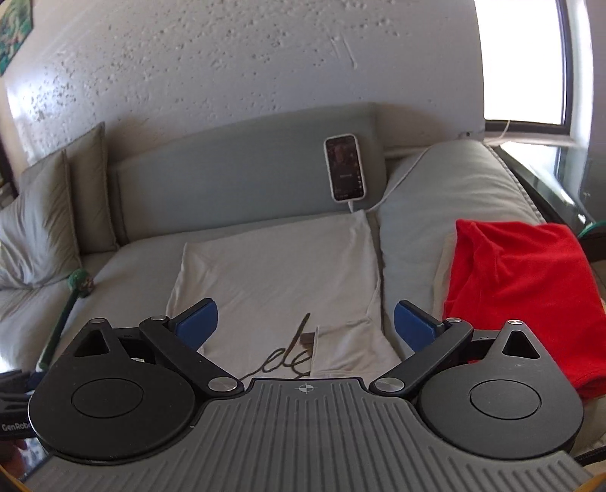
Prompt: does the spot at pixel x=479, y=175 sit closer to the lens than the spot at pixel x=487, y=254 does
Return a boolean.
Response: false

Prompt: Kindly provide the distance between the spot at pixel x=377, y=191 and the spot at pixel x=487, y=254. Give it in centimetres. Leave out the unit.
Response: 40.7

Prompt: I'm wondering how far the spot at pixel x=447, y=159 is from the spot at pixel x=188, y=162. Give it in centimetres. Leave out the unit.
Response: 70.4

Prompt: For this image, determine the depth of the spot at pixel x=327, y=106. Give it in centimetres. Leave out the unit.
Response: 70.5

